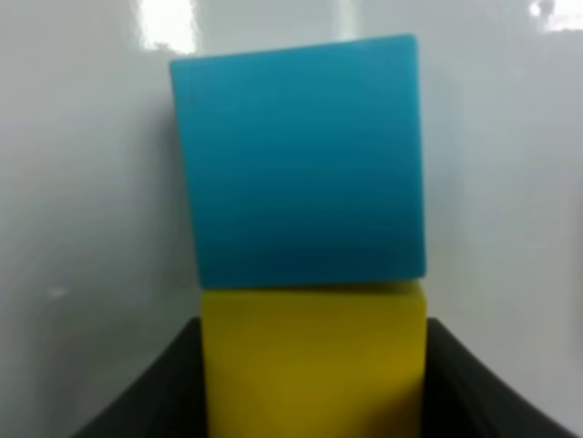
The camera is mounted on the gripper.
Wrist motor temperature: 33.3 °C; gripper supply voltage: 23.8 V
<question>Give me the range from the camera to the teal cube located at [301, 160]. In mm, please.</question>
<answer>92</answer>
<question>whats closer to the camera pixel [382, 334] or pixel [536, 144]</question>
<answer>pixel [382, 334]</answer>
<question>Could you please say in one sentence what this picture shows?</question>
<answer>A blue cube and a yellow block are right next to each other over a shiny, pale surface, with the dark fingers of a gripper on either side of the yellow one.</answer>
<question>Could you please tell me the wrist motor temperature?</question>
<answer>The wrist motor temperature is 33.3 °C.</answer>
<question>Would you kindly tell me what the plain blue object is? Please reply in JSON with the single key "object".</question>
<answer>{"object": "cube"}</answer>
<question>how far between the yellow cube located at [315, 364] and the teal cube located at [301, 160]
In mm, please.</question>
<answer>36</answer>
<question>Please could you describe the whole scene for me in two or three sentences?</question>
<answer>This is a slightly blurry close-up of a plain blue cube and a yellow block, with the yellow one cut off by the bottom edge of the photo. Dark gripper fingers are on both sides of the yellow block. The background is a glossy, pale grey surface with bright reflections near the top.</answer>
